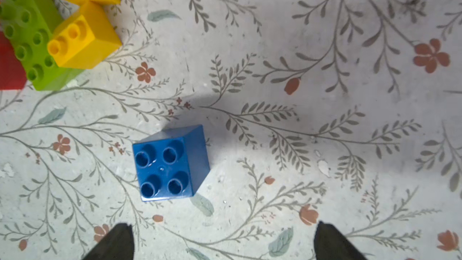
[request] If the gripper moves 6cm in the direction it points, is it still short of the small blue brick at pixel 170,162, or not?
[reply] No.
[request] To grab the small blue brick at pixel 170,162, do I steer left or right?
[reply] Left.
